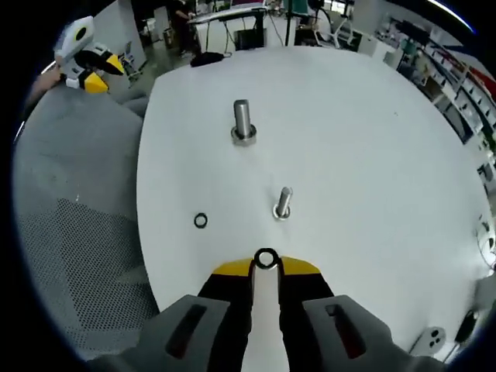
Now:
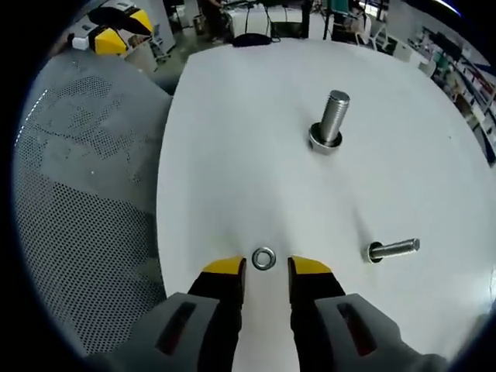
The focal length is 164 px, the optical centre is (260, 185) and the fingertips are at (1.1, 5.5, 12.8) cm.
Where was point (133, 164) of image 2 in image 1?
[116, 179]
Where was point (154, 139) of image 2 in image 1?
[131, 157]
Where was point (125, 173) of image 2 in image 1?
[111, 187]
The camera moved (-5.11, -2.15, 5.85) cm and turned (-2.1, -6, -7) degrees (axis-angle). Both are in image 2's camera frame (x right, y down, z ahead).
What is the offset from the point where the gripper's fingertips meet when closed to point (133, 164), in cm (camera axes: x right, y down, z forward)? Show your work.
Match in image 1: (116, 179)
Lens distortion: too large to triangulate
Depth by eye ≈ 18.1 cm
Right of the camera ≈ -18.1 cm
Down from the camera ≈ -3.0 cm
From the fingertips = (right, down, depth) − fingertips = (-18.1, -3.0, 18.1) − (1.1, 5.5, 12.8) = (-19.2, -8.5, 5.3) cm
Would the fingertips close on that exact spot? no
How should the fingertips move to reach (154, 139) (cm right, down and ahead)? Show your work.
Match in image 1: (131, 157)
Lens distortion: too large to triangulate
Depth by eye ≈ 20.8 cm
Right of the camera ≈ -16.4 cm
Down from the camera ≈ -7.2 cm
From the fingertips = (right, down, depth) − fingertips = (-16.4, -7.2, 20.8) − (1.1, 5.5, 12.8) = (-17.5, -12.7, 8.0) cm
Would the fingertips close on that exact spot? no
